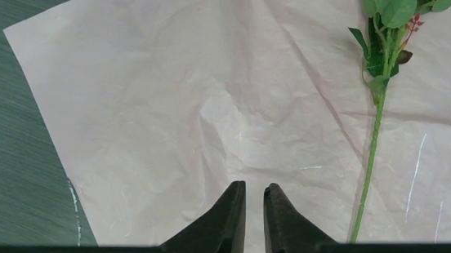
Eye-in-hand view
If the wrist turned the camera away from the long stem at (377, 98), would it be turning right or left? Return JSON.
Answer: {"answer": "left"}
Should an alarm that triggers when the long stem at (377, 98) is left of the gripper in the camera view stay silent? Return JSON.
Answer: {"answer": "yes"}
